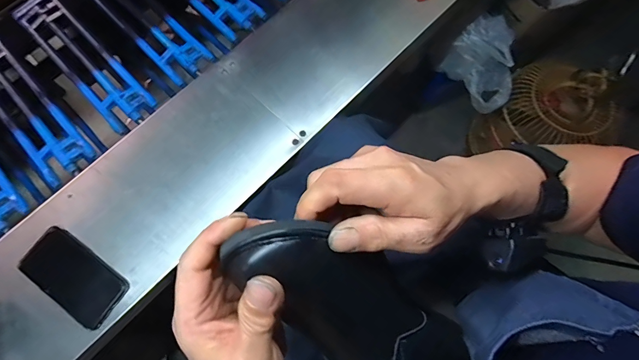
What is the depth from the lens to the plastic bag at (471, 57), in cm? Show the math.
Edges: (443, 73), (503, 15)
Actual size across the view: about 23.4 cm
Apparent size = sqrt((503 - 443)^2 + (73 - 15)^2) = 83 px
Focal length: about 360 px
Distance from the camera = focal length * actual size / apparent size = 360 * 23.4 / 83 = 101.5 cm
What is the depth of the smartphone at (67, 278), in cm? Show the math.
Edges: (34, 244), (111, 310)
Actual size across the view: about 15.3 cm
Apparent size = sqrt((111 - 34)^2 + (310 - 244)^2) = 101 px
Distance from the camera = focal length * actual size / apparent size = 360 * 15.3 / 101 = 54.5 cm
